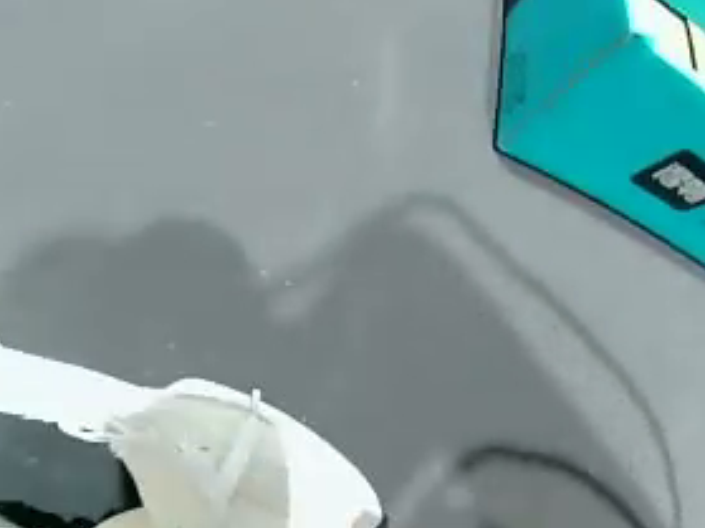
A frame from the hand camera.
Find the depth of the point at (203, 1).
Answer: 31.3 cm
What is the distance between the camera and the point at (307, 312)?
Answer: 28.3 cm
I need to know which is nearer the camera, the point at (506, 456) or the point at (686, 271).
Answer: the point at (506, 456)
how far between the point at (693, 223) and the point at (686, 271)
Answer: 6.1 cm
